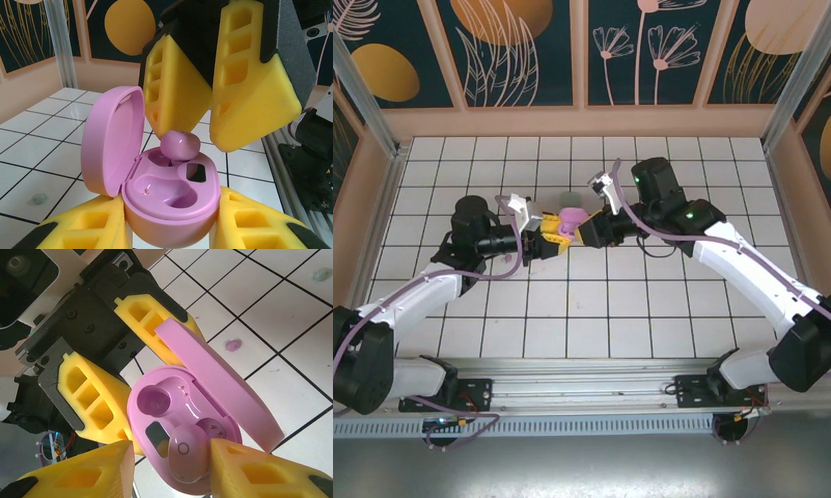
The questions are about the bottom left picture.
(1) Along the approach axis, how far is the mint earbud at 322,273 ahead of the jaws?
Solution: Still 326 millimetres.
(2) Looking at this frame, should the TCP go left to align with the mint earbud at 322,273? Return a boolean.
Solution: false
